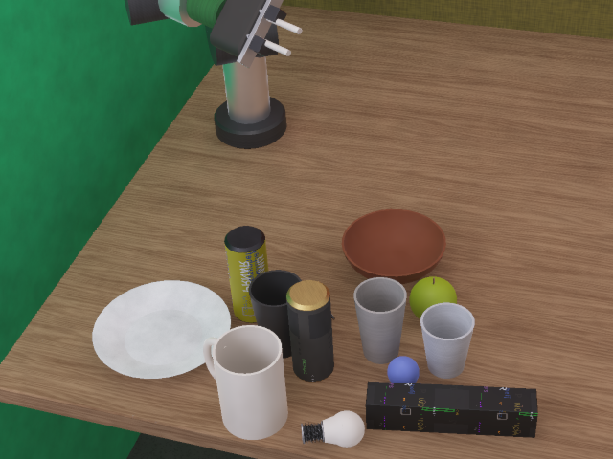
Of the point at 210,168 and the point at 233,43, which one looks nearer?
the point at 233,43

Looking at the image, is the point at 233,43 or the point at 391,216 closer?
the point at 233,43

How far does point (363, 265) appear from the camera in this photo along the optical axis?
60.81 inches

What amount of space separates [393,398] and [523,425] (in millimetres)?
156

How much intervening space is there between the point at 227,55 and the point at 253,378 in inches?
24.38

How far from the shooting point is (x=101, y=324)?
146.4 cm

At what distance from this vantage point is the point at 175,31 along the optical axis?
2107mm

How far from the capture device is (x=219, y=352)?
4.281 ft

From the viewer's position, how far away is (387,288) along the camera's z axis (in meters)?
1.389

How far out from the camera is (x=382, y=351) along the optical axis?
138.8cm

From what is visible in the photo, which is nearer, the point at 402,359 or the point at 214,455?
the point at 402,359

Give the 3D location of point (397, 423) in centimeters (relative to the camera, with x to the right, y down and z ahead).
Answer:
(10.9, 23.3, 131.1)

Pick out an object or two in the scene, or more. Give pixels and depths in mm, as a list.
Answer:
- cup (446,325): 1390 mm
- box (451,409): 1285 mm

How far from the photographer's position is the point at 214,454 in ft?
7.203

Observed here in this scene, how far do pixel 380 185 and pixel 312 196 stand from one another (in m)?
0.107

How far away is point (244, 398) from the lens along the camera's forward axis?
1.275 meters

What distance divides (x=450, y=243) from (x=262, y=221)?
283 millimetres

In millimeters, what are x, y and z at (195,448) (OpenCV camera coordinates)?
(-224, 443, 2211)
